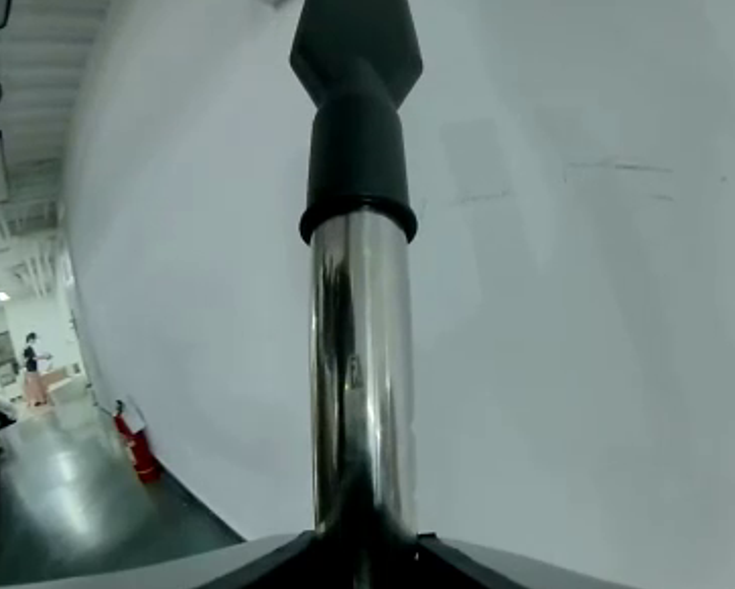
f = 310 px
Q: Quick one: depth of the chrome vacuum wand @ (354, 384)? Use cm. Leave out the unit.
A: 10.1
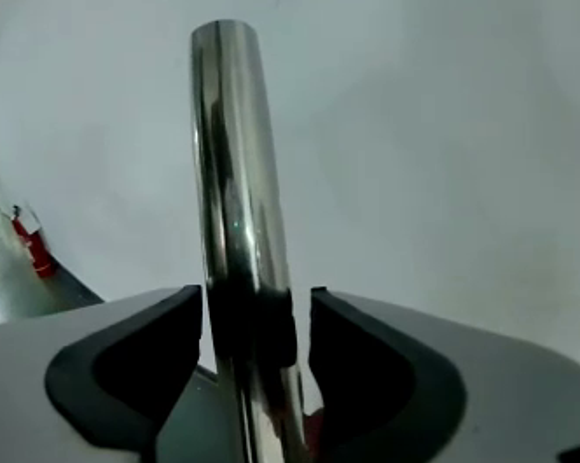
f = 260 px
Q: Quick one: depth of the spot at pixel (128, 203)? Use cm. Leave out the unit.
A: 51.4
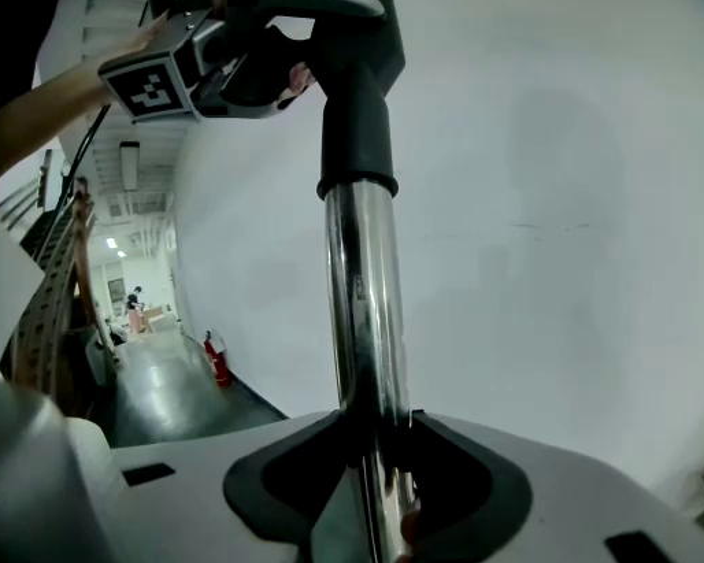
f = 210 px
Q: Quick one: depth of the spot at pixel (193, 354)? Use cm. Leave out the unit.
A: 184.9
